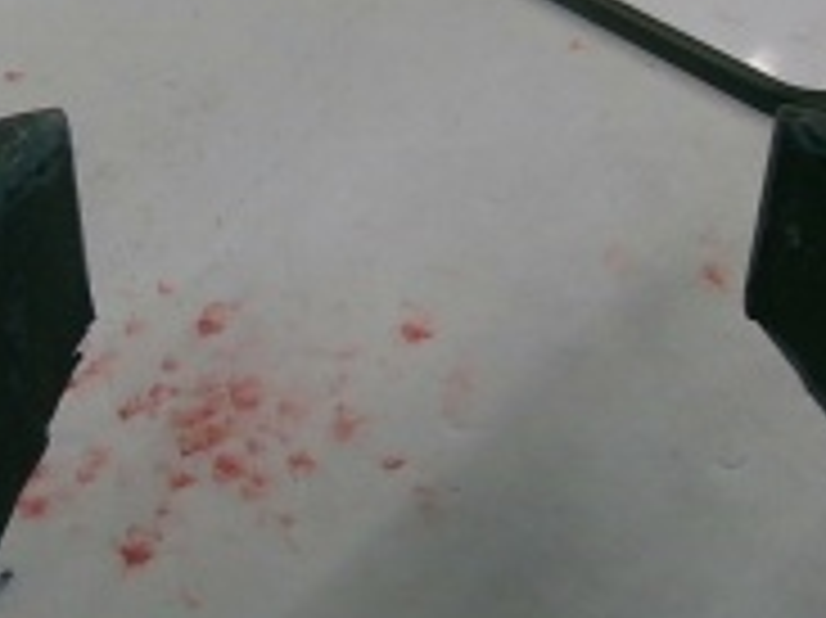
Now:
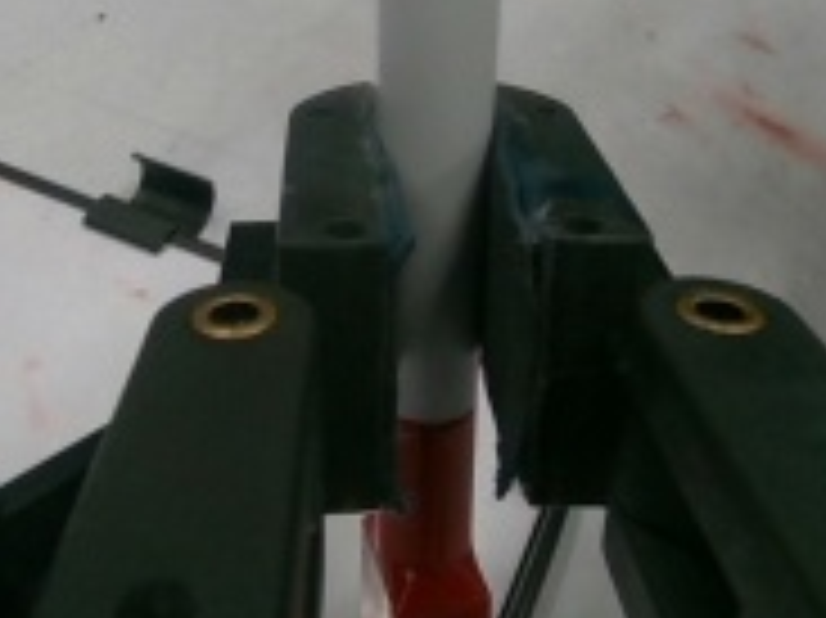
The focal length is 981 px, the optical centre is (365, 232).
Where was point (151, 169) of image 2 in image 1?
out of view
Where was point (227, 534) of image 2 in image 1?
on the gripper
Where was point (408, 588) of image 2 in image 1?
out of view
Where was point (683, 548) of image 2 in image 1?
on the gripper
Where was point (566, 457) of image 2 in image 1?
on the gripper
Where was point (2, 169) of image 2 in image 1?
out of view
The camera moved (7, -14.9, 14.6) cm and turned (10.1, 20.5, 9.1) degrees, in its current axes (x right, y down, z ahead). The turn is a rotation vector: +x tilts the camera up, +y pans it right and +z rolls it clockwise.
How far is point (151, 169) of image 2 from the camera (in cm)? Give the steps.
In image 1: out of view, so can't triangulate
Depth ~ 18.2 cm
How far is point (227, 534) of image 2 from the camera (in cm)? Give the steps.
In image 1: it moves with the camera, so can't triangulate
Depth ~ 5.2 cm
